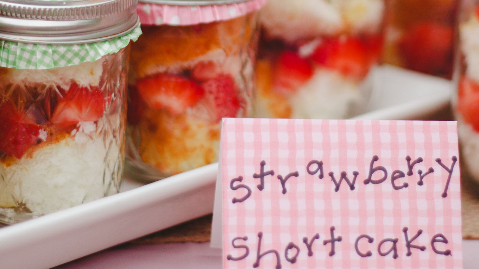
Length of the straight line joining the spot at <203, 119> and the pink striped sign card at <340, 219>?
Approximately 86 millimeters.
Is distance camera to the pink striped sign card at <340, 219> smaller than 300 millimeters? Return a boolean.
False
Report the depth value at the spot at <185, 153>.
Maybe 591 millimeters.
